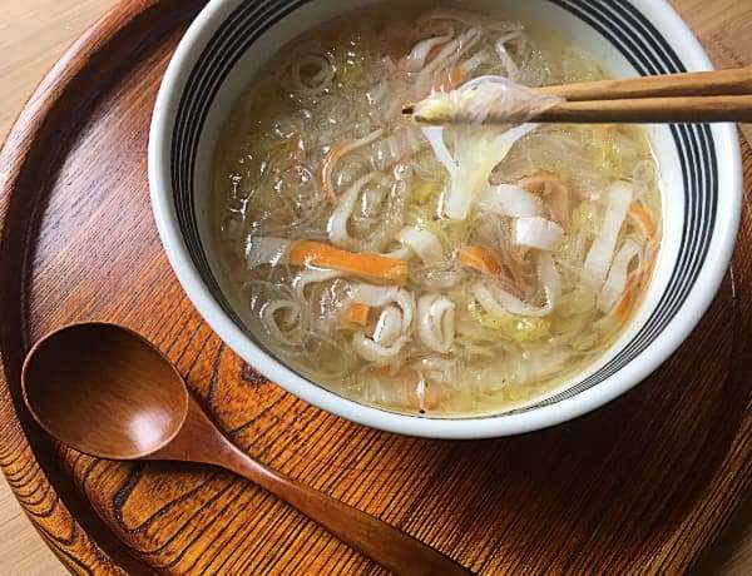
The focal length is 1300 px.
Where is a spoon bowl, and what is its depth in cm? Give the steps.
Pixel: (104, 391)
Endpoints: (26, 361), (183, 422)
Size in pixels = sqrt((183 - 26)**2 + (422 - 361)**2) = 168 px
True size ~ 4.3 cm
Depth = focal length * true size / size in pixels = 1300 * 4.3 / 168 = 33.3 cm
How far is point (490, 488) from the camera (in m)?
0.326
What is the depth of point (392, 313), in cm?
33.1
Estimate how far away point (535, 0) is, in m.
0.350
